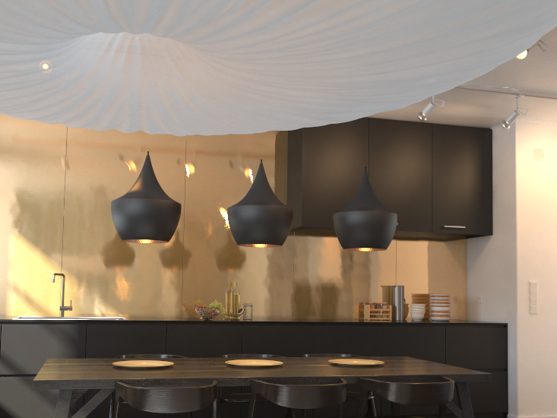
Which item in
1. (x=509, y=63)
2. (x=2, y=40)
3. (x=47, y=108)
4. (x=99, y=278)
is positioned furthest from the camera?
(x=99, y=278)

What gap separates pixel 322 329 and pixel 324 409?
2.23 feet

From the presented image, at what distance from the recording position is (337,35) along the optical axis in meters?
0.90

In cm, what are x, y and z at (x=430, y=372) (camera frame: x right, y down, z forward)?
(88, 95, 386)

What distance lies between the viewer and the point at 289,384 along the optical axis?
3250mm

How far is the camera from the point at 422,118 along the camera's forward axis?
5.38 metres

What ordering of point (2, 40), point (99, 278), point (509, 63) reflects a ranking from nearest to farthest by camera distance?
point (2, 40)
point (509, 63)
point (99, 278)

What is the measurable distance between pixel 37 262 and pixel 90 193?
763 millimetres

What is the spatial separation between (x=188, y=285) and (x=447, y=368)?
2.84 metres

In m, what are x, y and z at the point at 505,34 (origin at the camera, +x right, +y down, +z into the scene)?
(0.34, -0.26, 1.02)

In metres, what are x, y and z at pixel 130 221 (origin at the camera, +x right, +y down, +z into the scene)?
(-0.84, 0.07, 3.80)

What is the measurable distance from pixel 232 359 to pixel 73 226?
2327 mm

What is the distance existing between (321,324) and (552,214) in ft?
8.02

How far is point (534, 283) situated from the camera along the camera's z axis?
6186 millimetres

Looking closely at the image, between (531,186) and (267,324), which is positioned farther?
(531,186)

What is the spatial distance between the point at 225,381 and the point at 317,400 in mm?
496

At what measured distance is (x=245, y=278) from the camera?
6333mm

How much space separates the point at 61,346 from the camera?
516 cm

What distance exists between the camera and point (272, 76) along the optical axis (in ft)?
3.56

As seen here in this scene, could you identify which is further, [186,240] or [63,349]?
[186,240]

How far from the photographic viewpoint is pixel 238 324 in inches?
219

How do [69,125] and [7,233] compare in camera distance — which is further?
[7,233]

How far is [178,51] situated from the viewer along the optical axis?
3.76 ft
